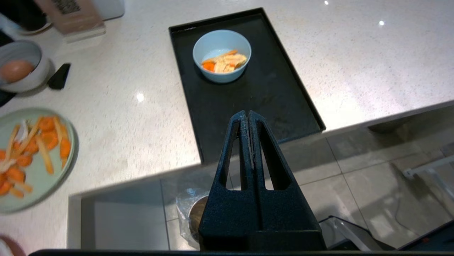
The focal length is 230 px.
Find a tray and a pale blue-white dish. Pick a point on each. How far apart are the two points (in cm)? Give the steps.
Tray: at (267, 91), depth ≈ 50.3 cm
Pale blue-white dish: at (221, 41), depth ≈ 51.6 cm
Difference across the image ≈ 15.4 cm
Depth difference = 51.6 - 50.3 = 1.3 cm
Straight-line distance = √(difference across the image² + depth difference²) = √(15.4² + 1.3²) = 15.5 cm
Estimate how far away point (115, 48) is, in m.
0.553
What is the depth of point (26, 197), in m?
0.397
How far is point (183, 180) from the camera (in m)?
1.224
